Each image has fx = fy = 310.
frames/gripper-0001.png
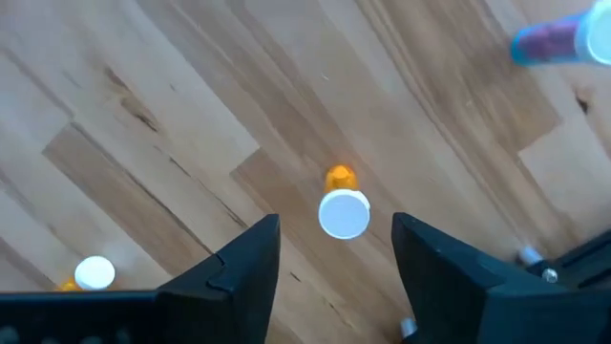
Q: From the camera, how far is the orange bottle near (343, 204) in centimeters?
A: 15.6 cm.
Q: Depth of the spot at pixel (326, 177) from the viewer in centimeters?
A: 21.1 cm.
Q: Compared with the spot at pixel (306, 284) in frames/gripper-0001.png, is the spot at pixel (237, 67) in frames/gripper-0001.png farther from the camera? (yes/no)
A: No.
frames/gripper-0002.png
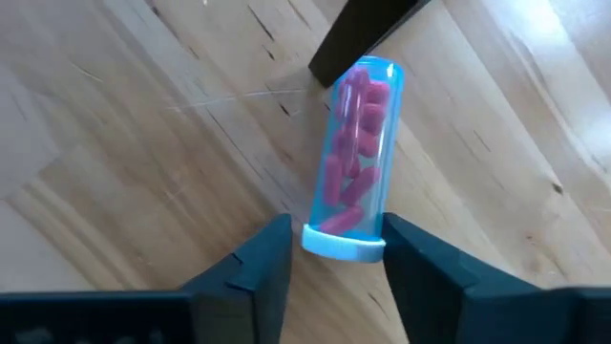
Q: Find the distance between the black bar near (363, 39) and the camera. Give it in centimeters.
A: 7.5 cm.
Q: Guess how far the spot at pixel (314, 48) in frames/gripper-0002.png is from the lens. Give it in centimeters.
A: 10.8 cm.
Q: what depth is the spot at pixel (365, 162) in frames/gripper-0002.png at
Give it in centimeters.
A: 9.5 cm.
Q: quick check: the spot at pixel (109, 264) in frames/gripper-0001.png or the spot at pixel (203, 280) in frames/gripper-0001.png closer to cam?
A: The spot at pixel (203, 280) in frames/gripper-0001.png.
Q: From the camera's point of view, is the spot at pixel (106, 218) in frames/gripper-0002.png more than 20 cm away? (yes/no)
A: No.
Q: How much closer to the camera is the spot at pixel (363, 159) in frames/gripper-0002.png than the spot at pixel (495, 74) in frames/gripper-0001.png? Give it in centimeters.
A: 9.3 cm.
